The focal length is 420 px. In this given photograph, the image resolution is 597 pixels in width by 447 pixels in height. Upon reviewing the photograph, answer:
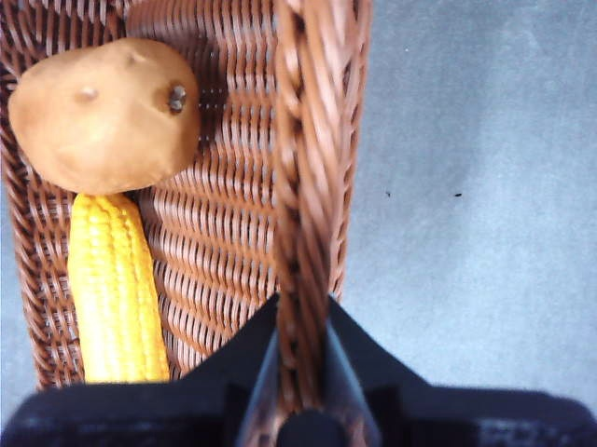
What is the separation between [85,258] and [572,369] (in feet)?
1.173

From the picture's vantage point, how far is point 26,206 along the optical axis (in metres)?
0.234

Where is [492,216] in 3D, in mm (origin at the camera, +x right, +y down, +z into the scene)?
(148, -4, 335)

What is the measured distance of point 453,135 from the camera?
0.336m

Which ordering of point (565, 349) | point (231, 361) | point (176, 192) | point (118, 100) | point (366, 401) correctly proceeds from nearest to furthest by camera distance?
1. point (366, 401)
2. point (231, 361)
3. point (118, 100)
4. point (176, 192)
5. point (565, 349)

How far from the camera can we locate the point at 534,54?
1.058ft

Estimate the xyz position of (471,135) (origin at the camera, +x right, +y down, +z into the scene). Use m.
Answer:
(0.131, -0.069, 0.333)

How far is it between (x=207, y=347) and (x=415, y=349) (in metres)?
0.204

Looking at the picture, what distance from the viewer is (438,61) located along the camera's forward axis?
1.095 feet

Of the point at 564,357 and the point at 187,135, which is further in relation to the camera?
the point at 564,357

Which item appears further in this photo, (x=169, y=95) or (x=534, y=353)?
(x=534, y=353)

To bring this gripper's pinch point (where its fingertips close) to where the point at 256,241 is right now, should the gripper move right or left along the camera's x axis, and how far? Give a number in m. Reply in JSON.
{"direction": "left", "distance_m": 0.021}

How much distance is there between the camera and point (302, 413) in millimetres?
77

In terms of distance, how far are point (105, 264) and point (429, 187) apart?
0.243 m

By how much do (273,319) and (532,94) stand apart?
30.9cm

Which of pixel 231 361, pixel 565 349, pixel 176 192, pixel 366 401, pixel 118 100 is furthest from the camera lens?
pixel 565 349

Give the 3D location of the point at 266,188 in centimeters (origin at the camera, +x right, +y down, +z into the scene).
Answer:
(-1.7, -1.4, 17.9)

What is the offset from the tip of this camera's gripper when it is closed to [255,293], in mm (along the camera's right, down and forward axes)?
(-23, 6, 54)

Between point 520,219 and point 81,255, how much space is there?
12.05 inches

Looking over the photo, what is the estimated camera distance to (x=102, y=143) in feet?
0.528

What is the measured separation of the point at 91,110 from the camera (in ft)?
0.525

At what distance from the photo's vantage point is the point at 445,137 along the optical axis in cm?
33.7

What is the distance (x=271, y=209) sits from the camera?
17.7 centimetres

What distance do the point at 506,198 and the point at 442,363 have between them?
14.4 centimetres

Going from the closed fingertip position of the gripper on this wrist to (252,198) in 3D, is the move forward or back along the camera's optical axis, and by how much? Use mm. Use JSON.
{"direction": "forward", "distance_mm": 50}

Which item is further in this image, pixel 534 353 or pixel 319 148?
pixel 534 353

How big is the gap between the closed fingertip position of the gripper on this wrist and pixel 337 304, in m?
0.021
